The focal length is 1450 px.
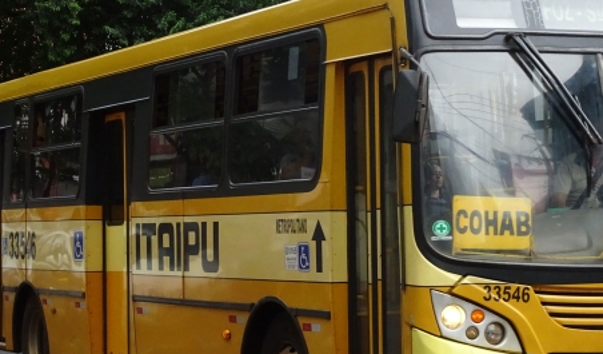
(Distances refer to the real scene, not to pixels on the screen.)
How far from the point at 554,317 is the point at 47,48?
21.2 metres

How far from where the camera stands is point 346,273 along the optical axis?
8.92 meters

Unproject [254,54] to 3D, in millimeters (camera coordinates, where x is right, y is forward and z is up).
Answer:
(-332, 10258, 862)

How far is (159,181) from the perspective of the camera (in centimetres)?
1170

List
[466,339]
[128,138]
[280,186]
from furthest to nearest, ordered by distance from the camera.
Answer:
[128,138], [280,186], [466,339]

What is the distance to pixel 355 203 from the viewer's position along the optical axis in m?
8.92

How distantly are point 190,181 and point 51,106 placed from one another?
11.7 feet

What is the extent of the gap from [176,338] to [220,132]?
1.81 metres

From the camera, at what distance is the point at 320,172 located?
9225 millimetres

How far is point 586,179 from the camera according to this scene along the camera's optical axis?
8165mm

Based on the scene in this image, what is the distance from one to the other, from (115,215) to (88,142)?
2.48ft

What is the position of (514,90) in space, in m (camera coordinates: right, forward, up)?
(1.21, 8.22, 0.49)

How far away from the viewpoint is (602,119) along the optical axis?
8.25 meters

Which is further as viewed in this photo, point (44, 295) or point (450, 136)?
point (44, 295)

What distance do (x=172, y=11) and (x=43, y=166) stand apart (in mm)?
14979

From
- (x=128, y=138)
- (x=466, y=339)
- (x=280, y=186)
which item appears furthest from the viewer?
(x=128, y=138)

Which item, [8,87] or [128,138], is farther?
[8,87]

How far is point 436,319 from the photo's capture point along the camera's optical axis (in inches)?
312

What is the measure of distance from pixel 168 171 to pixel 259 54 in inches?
69.2

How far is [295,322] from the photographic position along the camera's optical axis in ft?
31.2

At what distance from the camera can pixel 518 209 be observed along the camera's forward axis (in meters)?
8.05

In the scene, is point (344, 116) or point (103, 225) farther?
point (103, 225)

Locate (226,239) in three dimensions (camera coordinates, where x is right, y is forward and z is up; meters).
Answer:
(-0.54, 10.49, -0.45)
